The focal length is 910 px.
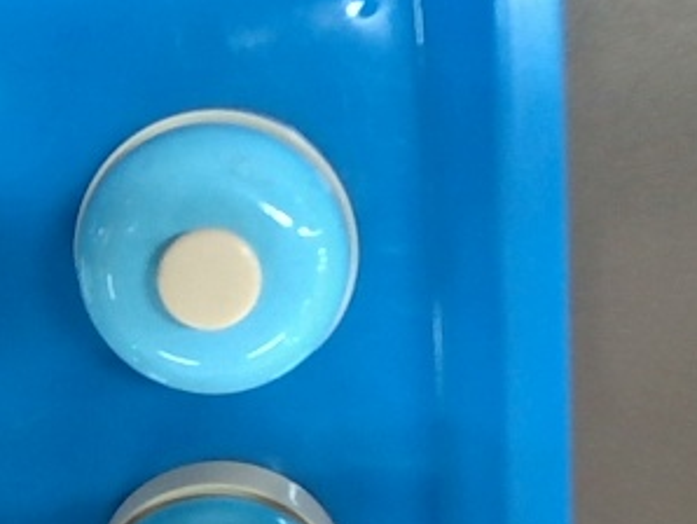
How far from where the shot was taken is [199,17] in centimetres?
20.6

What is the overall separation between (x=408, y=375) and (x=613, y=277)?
2.20 inches

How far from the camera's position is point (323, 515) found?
22.6 centimetres

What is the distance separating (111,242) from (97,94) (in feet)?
0.146

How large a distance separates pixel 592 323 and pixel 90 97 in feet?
0.437

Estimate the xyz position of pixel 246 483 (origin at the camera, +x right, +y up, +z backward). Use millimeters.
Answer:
(-25, -53, -218)

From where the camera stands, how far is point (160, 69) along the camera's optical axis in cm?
20.8

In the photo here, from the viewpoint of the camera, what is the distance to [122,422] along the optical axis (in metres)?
0.224

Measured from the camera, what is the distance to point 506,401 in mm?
197

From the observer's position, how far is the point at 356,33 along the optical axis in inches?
8.22

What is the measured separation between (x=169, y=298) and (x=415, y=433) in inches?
3.17

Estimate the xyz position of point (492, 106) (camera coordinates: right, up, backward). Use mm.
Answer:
(29, 32, -188)

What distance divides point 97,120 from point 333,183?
5.8cm

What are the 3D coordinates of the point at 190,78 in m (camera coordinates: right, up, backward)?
(-0.037, 0.043, -0.209)

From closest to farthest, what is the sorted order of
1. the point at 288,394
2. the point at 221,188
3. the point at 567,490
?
the point at 221,188 < the point at 567,490 < the point at 288,394

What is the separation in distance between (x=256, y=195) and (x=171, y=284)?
0.081ft

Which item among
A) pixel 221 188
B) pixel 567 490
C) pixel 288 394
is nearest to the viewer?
pixel 221 188

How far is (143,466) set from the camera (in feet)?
0.742

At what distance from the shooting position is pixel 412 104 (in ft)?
0.695

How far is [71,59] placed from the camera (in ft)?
0.677

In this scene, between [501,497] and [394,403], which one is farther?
[394,403]

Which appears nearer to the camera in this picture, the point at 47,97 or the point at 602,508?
the point at 47,97
